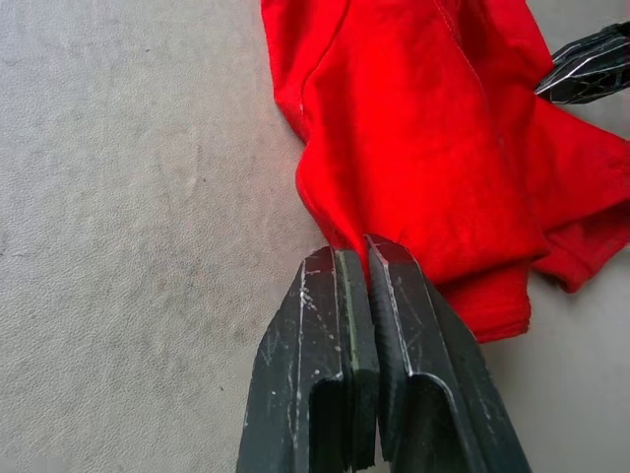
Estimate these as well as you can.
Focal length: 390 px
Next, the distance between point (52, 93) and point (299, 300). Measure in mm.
Around 97 mm.

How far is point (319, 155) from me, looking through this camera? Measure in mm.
Maybe 121 mm.

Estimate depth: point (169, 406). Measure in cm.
Somewhere near 8.9 cm.

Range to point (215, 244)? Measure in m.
That's 0.109 m.

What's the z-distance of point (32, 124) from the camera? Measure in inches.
Around 4.0 in.

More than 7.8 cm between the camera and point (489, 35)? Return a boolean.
true

